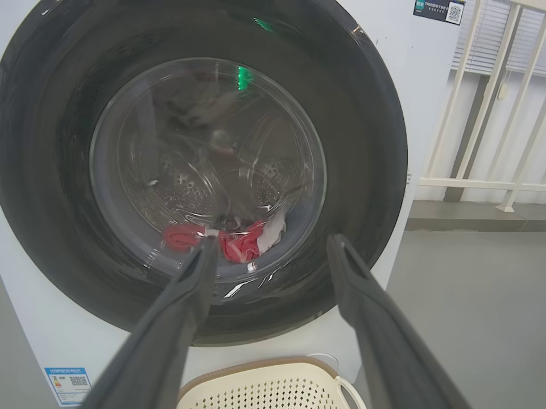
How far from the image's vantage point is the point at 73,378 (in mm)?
453

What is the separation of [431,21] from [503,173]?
58.86 inches

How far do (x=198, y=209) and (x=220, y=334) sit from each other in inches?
7.43

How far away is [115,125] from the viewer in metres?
0.319

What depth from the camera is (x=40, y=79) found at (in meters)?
0.250

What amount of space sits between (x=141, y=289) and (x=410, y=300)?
77.5cm

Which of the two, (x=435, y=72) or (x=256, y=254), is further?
(x=256, y=254)

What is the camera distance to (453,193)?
149.3 centimetres

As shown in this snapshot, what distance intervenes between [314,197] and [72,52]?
31.5 cm

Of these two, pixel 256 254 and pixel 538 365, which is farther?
pixel 538 365

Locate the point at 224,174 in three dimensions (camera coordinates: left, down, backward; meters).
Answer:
(0.073, -0.045, -0.414)

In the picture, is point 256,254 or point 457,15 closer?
point 457,15

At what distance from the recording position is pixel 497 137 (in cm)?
131.0

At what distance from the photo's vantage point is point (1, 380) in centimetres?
53.1

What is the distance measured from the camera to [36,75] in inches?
9.75

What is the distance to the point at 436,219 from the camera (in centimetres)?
127.2

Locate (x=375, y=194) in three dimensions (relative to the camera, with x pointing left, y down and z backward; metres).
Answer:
(-0.127, -0.012, -0.337)

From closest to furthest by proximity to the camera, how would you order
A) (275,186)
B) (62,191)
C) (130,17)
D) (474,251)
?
(130,17)
(62,191)
(275,186)
(474,251)

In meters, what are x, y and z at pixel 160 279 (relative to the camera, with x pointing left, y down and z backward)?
(0.158, 0.107, -0.390)

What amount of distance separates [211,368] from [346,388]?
0.751ft

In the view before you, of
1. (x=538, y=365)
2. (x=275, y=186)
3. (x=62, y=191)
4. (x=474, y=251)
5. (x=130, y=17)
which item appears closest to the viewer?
(x=130, y=17)

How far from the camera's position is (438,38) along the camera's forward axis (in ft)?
1.031

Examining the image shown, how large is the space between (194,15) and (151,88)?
0.099m
